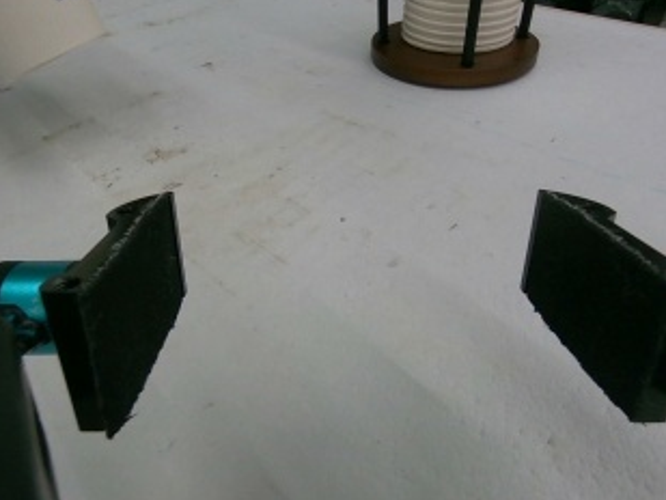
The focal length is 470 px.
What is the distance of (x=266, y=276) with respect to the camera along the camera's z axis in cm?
17.2

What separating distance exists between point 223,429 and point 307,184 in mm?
117

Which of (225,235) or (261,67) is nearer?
(225,235)

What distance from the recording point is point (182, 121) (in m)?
0.26

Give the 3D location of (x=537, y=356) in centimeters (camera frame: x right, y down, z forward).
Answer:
(6.2, 3.2, 14.5)

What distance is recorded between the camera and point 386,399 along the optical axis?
13.6cm

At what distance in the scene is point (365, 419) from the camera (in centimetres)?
13.2

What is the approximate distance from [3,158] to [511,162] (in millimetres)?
259

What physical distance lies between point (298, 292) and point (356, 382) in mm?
41

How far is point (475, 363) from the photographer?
0.471 ft

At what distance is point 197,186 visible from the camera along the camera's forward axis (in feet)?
0.70

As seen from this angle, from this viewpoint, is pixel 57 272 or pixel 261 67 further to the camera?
pixel 261 67

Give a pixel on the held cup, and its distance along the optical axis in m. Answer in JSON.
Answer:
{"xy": [22, 26], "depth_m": 0.189}

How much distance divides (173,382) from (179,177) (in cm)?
11.1

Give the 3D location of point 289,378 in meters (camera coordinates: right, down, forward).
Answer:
(-0.013, 0.039, 0.141)

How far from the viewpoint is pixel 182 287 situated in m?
0.11

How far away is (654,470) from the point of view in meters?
0.12

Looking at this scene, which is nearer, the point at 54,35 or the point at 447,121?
the point at 54,35
